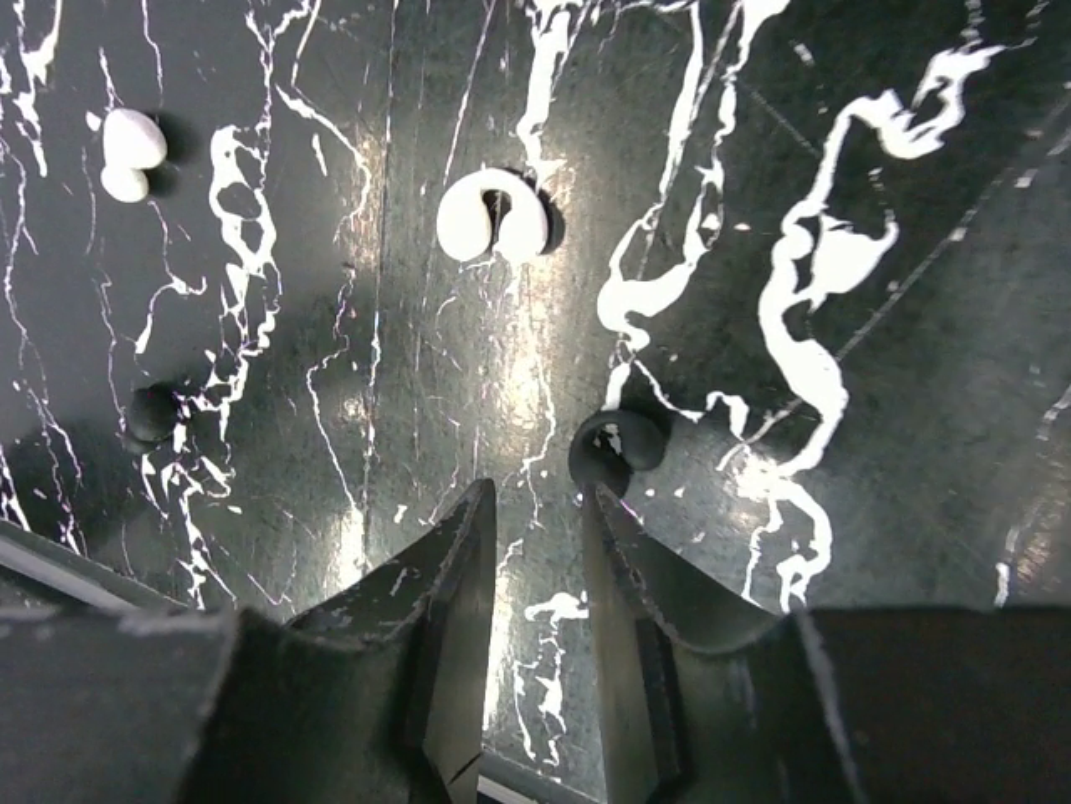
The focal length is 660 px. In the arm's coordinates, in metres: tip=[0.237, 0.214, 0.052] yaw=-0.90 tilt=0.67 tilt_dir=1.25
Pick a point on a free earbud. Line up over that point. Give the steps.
Free earbud: pixel (462, 221)
Going straight down, the gripper lands at: (590, 438)
Error right in the picture ≈ -0.030 m
Error up in the picture ≈ 0.058 m
Picture right, in the arm's axes = (cos(yaw), sin(yaw)) = (cos(-0.90), sin(-0.90)) = (0.622, -0.783)
Picture up, in the arm's axes = (-sin(yaw), cos(yaw)) = (0.783, 0.622)
Move = error right × picture right + error up × picture up = -0.030 × (0.622, -0.783) + 0.058 × (0.783, 0.622) = (0.027, 0.060) m
New position = tip + move = (0.237, 0.214) + (0.027, 0.060) = (0.264, 0.274) m
Distance to move = √(0.027² + 0.060²) = 0.066 m
Lined up before moving (within 0.02 m)? 0.066 ≥ 0.02, so no
